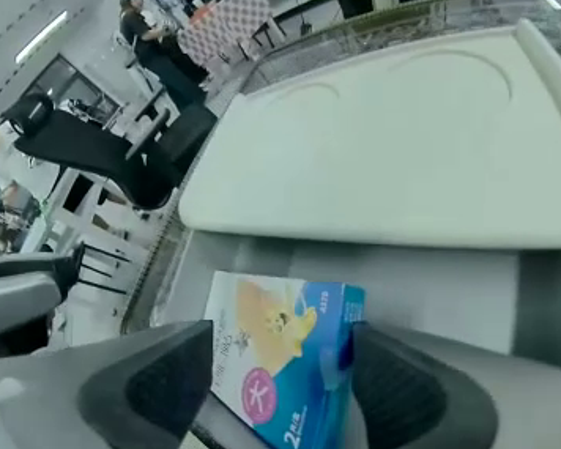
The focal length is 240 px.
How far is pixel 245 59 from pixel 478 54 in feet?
10.905

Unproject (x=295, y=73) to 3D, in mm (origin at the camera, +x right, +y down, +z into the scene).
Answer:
(26, -264, 369)

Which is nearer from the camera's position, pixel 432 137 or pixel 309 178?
pixel 432 137

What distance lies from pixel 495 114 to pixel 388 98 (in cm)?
5.8

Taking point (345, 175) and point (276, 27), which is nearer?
point (345, 175)

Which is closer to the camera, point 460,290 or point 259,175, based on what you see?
point 460,290

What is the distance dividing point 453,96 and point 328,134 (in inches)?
2.81

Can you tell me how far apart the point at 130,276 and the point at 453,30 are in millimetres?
2135

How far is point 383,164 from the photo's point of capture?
10.7cm

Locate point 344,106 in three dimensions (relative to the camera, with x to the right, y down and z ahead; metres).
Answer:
(0.040, -0.073, 0.135)

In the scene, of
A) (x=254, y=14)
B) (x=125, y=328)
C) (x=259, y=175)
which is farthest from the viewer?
(x=254, y=14)

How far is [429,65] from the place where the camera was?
10.8 centimetres

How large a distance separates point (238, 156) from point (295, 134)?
0.047m

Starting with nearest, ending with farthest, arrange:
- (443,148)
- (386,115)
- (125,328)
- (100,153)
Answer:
(443,148), (386,115), (125,328), (100,153)

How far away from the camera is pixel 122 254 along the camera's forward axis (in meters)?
1.908

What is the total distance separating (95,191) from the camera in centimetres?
135.7

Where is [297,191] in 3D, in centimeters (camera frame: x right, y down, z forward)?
(0.9, -1.8, 13.2)

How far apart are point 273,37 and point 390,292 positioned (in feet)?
9.821

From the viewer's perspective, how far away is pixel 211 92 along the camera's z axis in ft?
8.859

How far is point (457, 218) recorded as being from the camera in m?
0.081

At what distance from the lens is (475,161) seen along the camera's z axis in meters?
0.081

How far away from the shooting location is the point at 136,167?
3.138 feet

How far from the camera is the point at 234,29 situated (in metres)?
1.744
